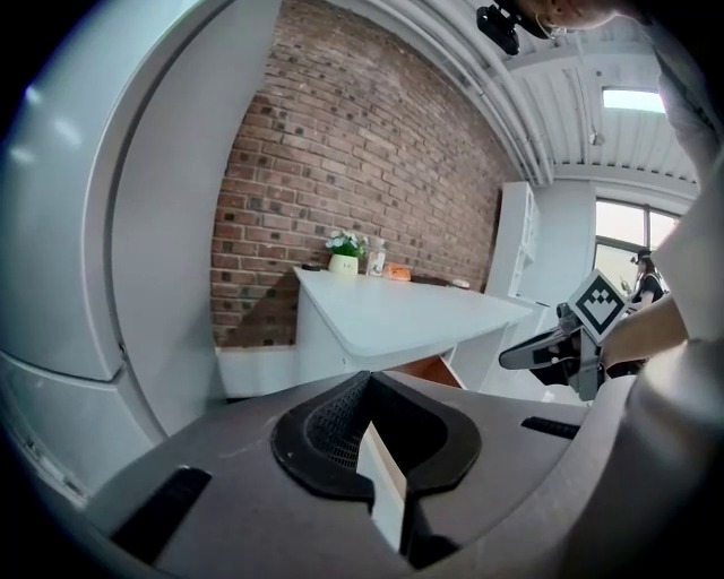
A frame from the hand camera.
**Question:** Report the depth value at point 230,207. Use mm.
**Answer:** roughly 515 mm

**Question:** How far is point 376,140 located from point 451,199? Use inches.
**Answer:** roughly 27.1 in

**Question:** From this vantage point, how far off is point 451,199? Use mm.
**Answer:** roughly 1090 mm

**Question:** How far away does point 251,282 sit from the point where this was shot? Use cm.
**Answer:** roughly 63.1 cm

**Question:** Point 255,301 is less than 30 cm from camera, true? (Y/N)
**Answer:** N

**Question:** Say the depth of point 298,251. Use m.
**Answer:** roughly 0.699 m

